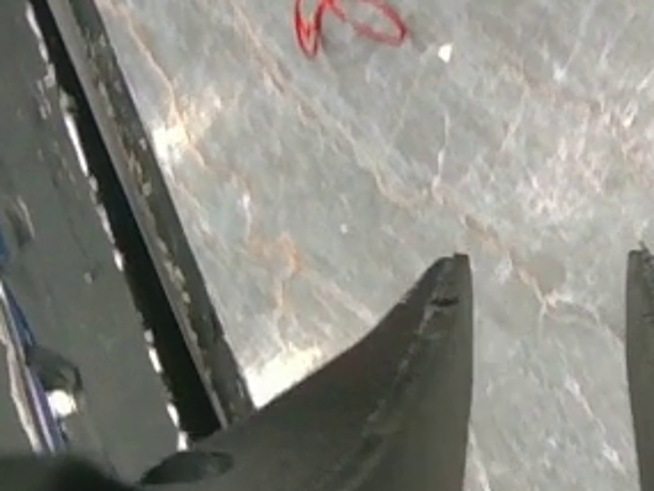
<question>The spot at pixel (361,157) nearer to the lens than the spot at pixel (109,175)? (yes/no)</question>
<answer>Yes.</answer>
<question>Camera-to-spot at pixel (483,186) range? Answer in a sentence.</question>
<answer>It's 29.7 cm away.</answer>
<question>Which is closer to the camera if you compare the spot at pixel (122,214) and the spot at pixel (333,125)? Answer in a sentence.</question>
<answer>The spot at pixel (333,125) is nearer the lens.</answer>
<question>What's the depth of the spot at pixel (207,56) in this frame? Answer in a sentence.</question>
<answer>It's roughly 37.2 cm from the lens.</answer>
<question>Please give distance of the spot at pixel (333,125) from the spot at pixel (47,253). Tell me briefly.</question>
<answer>14.8 cm</answer>
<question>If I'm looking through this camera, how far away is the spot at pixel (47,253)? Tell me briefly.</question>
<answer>Estimated at 42.5 cm.</answer>
